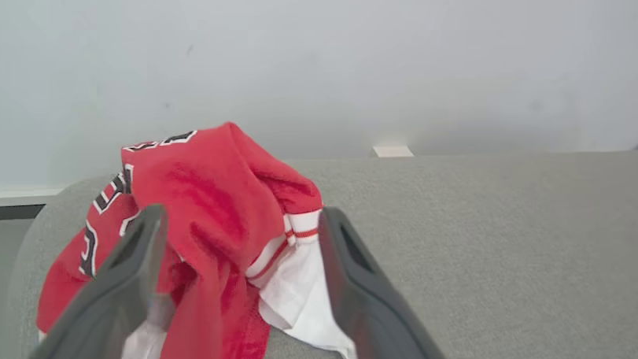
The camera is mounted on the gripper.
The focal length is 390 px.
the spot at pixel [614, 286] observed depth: 14.4 inches
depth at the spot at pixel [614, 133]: 33.0 inches
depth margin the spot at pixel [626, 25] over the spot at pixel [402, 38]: 3.6 inches
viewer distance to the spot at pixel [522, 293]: 13.2 inches
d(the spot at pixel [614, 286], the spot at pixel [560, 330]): 3.5 inches
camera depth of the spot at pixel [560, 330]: 12.4 inches
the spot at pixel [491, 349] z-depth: 11.3 inches
